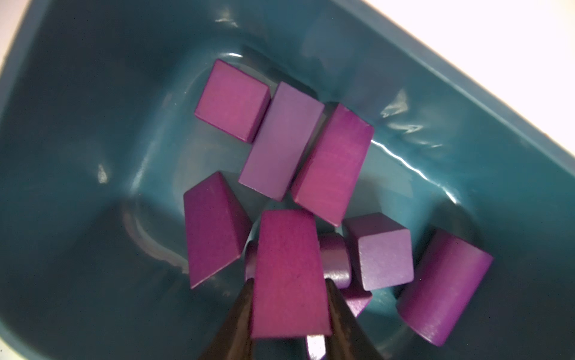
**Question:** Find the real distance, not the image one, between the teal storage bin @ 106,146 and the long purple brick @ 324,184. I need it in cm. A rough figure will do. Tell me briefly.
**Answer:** The distance separating the teal storage bin @ 106,146 and the long purple brick @ 324,184 is roughly 12cm.

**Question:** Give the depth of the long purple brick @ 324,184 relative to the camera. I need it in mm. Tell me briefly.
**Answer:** The depth of the long purple brick @ 324,184 is 117mm.

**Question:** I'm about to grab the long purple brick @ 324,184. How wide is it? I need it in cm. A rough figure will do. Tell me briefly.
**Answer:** The breadth of the long purple brick @ 324,184 is about 3cm.

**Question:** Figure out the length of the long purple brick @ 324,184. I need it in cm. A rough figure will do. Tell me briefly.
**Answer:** Measured along its longest side, the long purple brick @ 324,184 is about 6cm.

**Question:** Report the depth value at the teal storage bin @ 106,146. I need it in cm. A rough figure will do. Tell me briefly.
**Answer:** The teal storage bin @ 106,146 is at a depth of 10cm.

